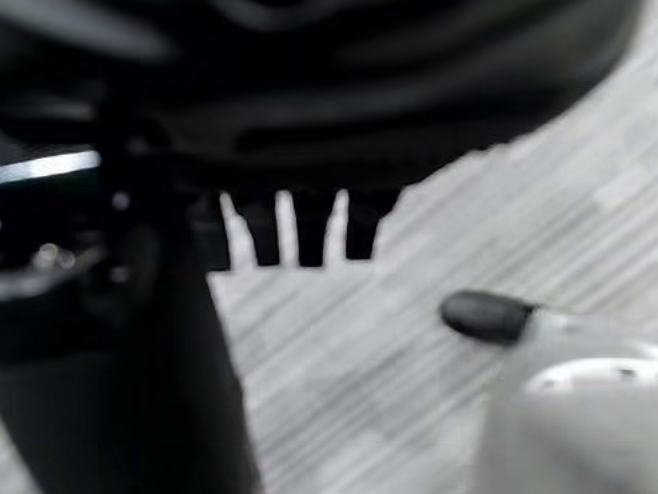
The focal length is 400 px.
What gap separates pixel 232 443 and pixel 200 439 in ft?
0.042

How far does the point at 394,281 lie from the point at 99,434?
1.864ft

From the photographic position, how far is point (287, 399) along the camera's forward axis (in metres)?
0.624

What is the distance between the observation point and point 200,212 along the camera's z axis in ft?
0.346

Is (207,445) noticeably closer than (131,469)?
No

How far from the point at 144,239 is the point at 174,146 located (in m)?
0.017

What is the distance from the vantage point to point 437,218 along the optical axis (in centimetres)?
61.9

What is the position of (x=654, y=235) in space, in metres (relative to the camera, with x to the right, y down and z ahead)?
(0.437, -0.014, 0.566)

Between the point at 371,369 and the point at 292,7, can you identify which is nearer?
the point at 292,7

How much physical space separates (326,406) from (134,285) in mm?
599

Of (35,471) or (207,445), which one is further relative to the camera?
(207,445)

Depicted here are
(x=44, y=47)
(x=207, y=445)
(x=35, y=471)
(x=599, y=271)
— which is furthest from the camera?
(x=599, y=271)

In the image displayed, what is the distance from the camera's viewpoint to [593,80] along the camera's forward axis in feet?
0.218

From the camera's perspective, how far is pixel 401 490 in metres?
0.576

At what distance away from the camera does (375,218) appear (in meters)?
0.148

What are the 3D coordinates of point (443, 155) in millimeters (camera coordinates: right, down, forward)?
(19, -15, 70)

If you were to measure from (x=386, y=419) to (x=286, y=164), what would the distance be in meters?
0.600

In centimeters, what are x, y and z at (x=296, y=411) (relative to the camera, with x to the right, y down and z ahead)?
(-5.1, 25.9, 61.9)

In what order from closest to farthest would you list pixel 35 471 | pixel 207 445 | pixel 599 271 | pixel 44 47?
1. pixel 44 47
2. pixel 35 471
3. pixel 207 445
4. pixel 599 271

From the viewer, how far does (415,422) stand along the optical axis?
1.920 feet

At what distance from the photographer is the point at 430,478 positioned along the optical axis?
22.46 inches

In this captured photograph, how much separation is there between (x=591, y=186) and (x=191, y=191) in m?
0.654

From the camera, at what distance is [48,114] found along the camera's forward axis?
0.176 feet
